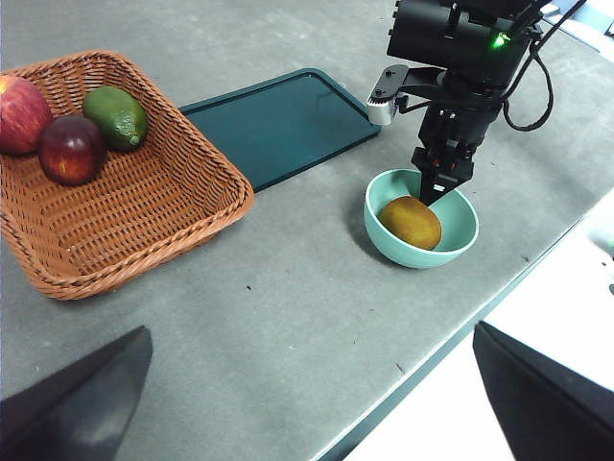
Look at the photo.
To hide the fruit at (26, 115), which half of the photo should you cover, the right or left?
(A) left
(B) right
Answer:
A
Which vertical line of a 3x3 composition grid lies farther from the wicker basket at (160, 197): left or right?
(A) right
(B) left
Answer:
A
